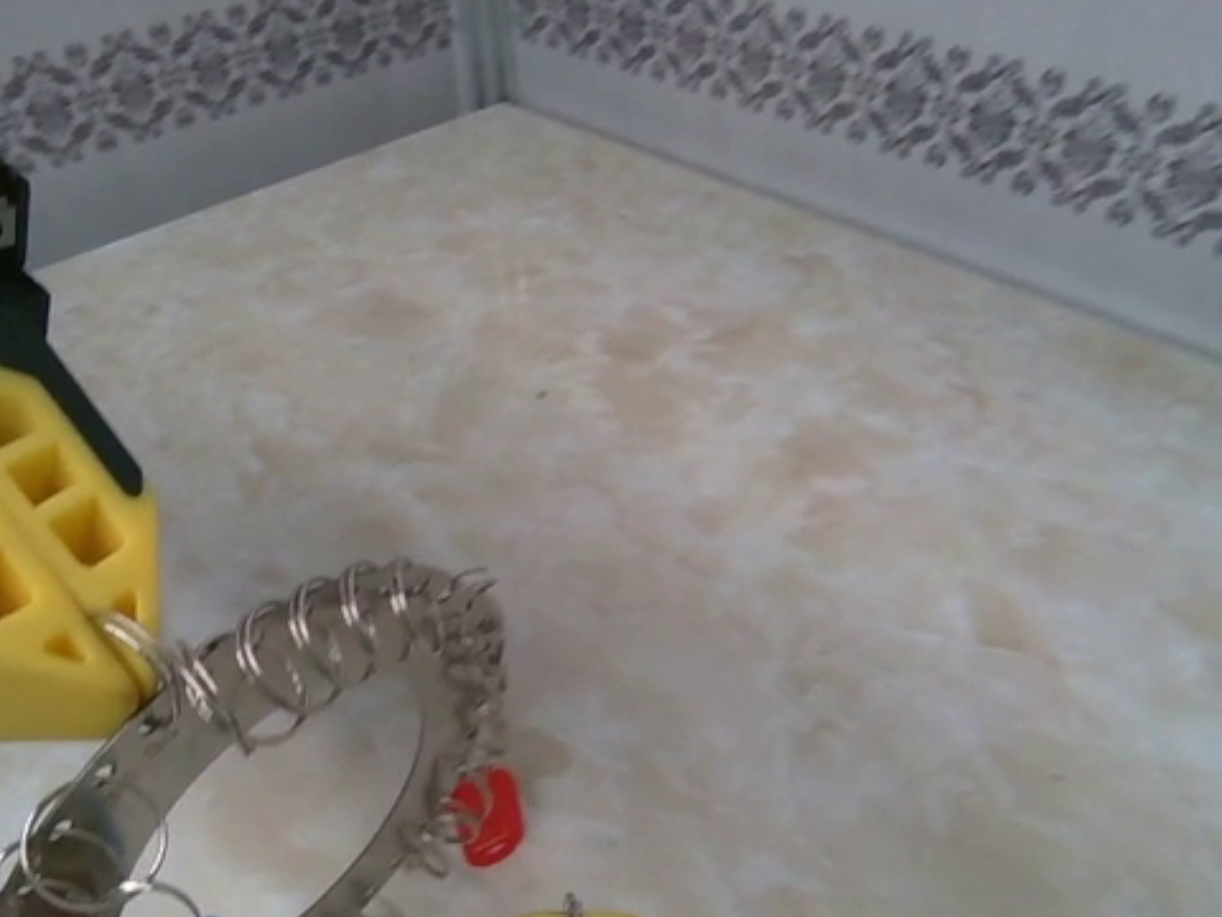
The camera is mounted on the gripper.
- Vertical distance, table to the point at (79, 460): 0.193 m
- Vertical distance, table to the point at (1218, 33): 0.135 m
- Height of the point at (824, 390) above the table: 0.000 m
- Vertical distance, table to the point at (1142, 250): 0.027 m
